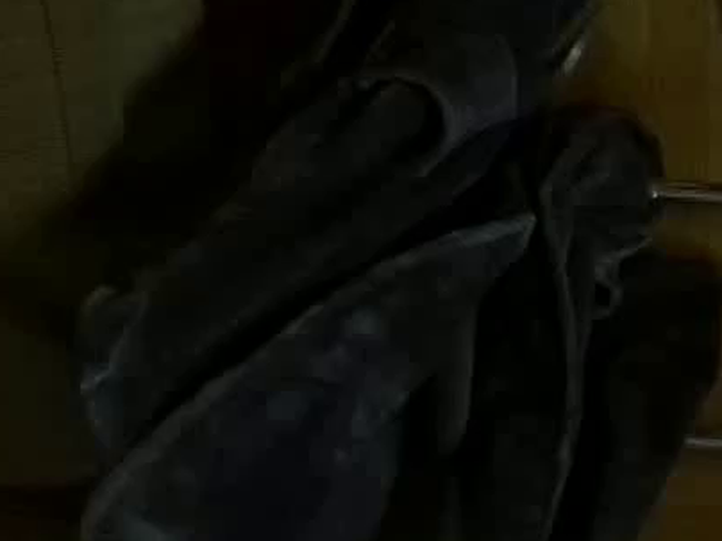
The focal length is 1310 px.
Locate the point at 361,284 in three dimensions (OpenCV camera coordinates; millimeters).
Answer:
(2, 10, 849)

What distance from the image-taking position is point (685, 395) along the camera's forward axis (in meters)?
1.280

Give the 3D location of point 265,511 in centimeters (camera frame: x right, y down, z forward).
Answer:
(-4.9, 12.7, 69.2)

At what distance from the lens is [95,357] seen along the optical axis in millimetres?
676

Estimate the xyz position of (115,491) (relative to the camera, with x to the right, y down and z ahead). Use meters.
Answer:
(-0.119, 0.110, 0.662)

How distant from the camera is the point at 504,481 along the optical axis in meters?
0.980

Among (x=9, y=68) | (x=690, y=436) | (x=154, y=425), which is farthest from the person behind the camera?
(x=690, y=436)

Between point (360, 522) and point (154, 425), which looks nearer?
point (154, 425)

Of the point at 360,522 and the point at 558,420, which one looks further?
the point at 558,420

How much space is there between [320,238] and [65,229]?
0.208 meters

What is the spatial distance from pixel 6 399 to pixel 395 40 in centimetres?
39.1

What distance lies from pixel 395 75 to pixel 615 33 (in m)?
0.405

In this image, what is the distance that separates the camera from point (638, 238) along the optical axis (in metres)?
1.220

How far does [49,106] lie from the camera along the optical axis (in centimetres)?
92.2

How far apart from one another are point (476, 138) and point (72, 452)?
38.8 cm

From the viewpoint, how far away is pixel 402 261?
89.6 centimetres

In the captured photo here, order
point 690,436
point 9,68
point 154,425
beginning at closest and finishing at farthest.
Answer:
1. point 154,425
2. point 9,68
3. point 690,436

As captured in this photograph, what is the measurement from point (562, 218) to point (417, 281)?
285mm

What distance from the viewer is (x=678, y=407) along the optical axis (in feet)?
4.139

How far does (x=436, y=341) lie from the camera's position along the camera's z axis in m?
0.884

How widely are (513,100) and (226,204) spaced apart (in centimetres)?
28.0

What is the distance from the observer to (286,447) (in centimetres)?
71.4
